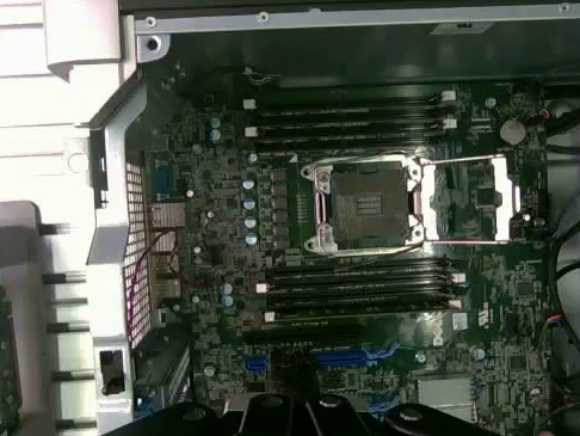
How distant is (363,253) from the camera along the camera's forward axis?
363 mm

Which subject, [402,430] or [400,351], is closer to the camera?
[402,430]

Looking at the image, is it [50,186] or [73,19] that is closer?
[73,19]

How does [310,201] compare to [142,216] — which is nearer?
[142,216]

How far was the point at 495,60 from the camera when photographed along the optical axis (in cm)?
31.2

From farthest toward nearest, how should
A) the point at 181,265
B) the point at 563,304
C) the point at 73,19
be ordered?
the point at 563,304 > the point at 181,265 > the point at 73,19

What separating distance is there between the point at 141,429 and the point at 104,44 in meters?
0.170

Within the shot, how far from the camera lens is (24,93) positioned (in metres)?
0.361

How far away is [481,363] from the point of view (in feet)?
1.223

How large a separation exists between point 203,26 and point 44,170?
8.89 inches

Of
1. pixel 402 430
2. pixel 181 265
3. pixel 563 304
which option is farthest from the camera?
pixel 563 304

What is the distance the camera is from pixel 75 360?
0.369 m

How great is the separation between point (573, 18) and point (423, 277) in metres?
0.202

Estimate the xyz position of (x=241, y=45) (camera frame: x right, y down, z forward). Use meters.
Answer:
(-0.025, -0.087, 0.237)

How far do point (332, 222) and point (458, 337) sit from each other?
13.5cm

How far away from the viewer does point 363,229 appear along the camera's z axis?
0.362m

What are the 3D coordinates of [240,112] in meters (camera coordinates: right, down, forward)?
(-0.037, -0.078, 0.351)

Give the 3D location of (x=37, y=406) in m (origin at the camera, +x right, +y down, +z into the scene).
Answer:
(-0.201, 0.150, 0.361)

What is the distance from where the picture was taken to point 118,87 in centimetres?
20.6

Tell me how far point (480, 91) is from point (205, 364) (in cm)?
29.8

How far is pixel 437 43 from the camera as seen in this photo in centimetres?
26.8

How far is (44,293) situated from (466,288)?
0.333 m

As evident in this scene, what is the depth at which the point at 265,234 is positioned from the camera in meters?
0.358
